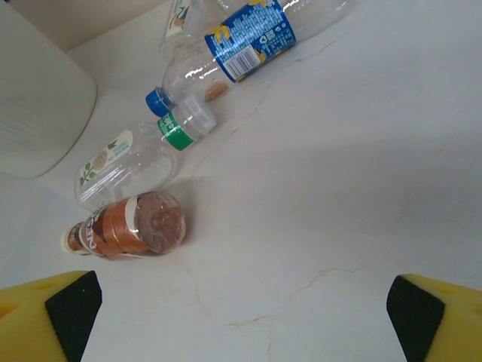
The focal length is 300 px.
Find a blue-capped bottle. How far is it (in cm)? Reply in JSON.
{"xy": [266, 26], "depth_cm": 27.5}
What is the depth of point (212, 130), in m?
0.325
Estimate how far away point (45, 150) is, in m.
0.450
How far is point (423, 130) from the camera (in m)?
0.212
